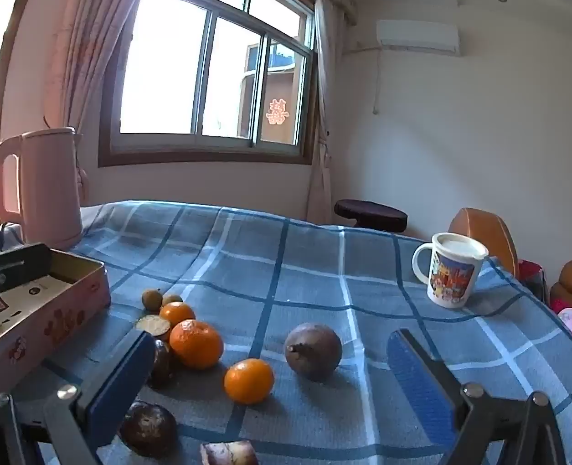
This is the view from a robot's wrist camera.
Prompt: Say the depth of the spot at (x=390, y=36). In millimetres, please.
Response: ~1954 millimetres.

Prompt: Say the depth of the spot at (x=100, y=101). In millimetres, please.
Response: ~927 millimetres.

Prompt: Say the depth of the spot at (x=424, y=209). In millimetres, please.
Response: ~2272 millimetres.

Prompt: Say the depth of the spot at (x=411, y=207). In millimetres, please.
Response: ~2343 millimetres.

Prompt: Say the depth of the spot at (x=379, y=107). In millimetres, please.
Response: ~2331 millimetres.

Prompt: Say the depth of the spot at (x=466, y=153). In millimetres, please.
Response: ~1948 millimetres.

